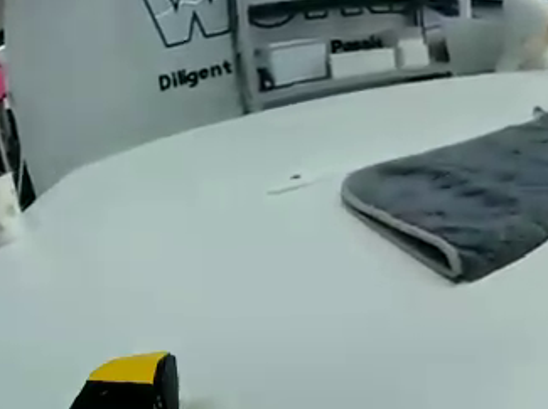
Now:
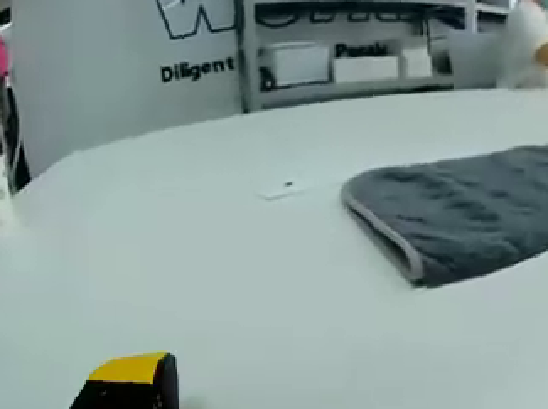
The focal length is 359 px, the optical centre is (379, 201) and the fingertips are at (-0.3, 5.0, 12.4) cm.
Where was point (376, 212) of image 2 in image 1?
[388, 209]
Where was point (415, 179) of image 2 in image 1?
[420, 171]
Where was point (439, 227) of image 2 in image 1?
[463, 218]
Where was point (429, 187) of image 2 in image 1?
[436, 178]
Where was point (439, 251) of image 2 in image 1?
[472, 242]
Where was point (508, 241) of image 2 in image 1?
[536, 223]
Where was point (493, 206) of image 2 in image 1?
[505, 189]
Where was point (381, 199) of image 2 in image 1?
[396, 195]
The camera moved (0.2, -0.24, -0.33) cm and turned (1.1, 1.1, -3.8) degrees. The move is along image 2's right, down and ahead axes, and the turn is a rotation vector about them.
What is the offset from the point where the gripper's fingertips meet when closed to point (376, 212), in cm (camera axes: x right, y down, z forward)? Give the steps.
Same point in image 1: (388, 209)
Lens distortion: small
Without the rotation = (388, 209) rotated by (-1.1, -1.1, 3.8) degrees = (380, 216)
Parallax in x = 380 - 376 = 4 px, too small to triangulate
Depth by eye ≈ 24.1 cm
Right of the camera = (x - centre x) · depth / focal length = (376 - 379) · 24.1 / 359 = -0.2 cm
Down from the camera = (y - centre y) · depth / focal length = (212 - 201) · 24.1 / 359 = 0.7 cm
Offset = (right, down, depth) - fingertips = (-0.2, 0.7, 24.1) - (-0.3, 5.0, 12.4) = (0.1, -4.3, 11.7) cm
Is that point where the fingertips would close? no
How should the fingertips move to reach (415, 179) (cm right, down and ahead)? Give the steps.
Same point in image 1: (420, 171)
Lens distortion: small
Without the rotation = (420, 171) rotated by (-1.1, -1.1, 3.8) degrees = (415, 181)
Parallax in y = 181 - 179 = 2 px, too small to triangulate
Depth by eye ≈ 29.8 cm
Right of the camera = (x - centre x) · depth / focal length = (415 - 379) · 29.8 / 359 = 3.0 cm
Down from the camera = (y - centre y) · depth / focal length = (179 - 201) · 29.8 / 359 = -1.8 cm
Offset = (right, down, depth) - fingertips = (3.0, -1.8, 29.8) - (-0.3, 5.0, 12.4) = (3.3, -6.8, 17.4) cm
Is that point where the fingertips would close? no
